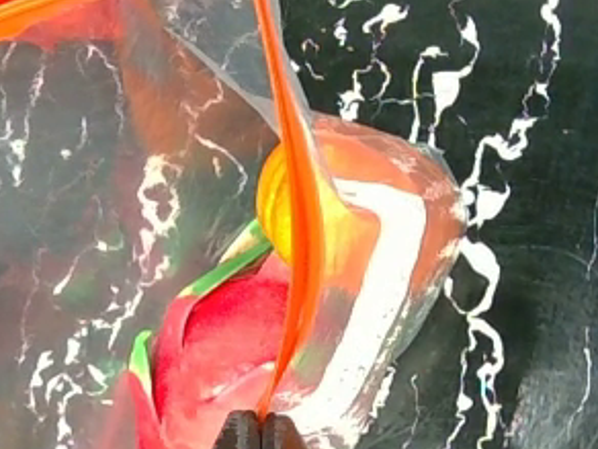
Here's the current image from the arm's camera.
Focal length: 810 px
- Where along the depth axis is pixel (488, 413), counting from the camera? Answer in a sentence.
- I'd say 38.4 centimeters.
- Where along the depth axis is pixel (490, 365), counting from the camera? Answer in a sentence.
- I'd say 38.7 centimeters.
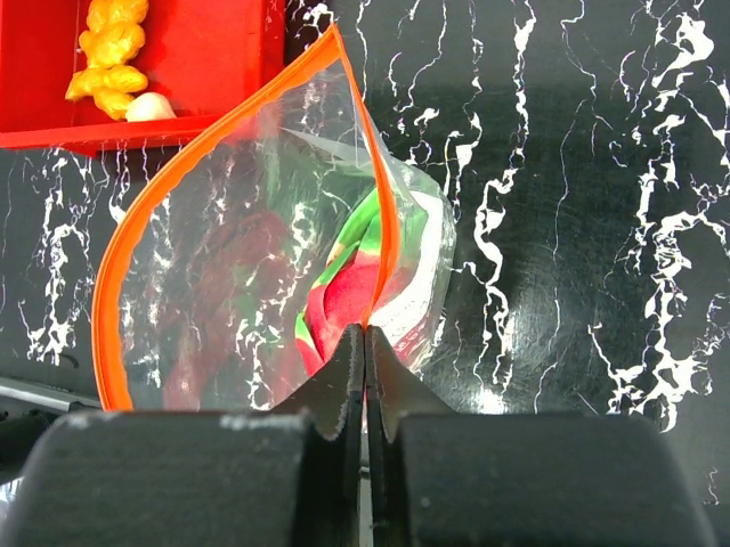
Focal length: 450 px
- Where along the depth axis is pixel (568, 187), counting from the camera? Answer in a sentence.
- I'd say 36.0 centimeters.
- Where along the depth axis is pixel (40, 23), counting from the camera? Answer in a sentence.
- I'd say 45.6 centimeters.
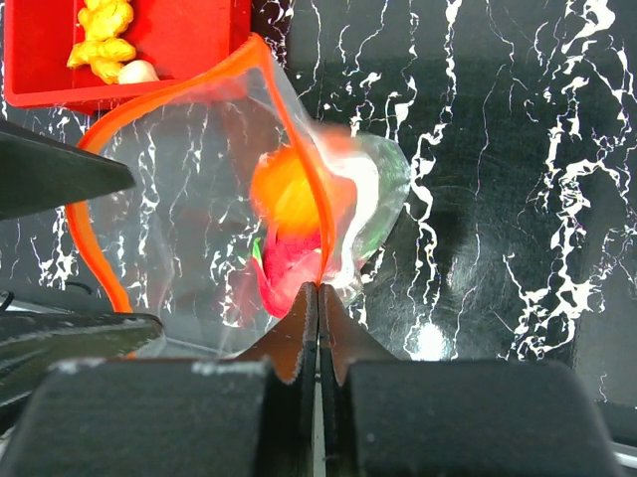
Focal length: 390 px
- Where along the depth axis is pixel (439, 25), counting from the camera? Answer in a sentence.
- I'd say 38.4 centimeters.
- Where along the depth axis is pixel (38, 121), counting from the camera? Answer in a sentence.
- I'd say 53.2 centimeters.
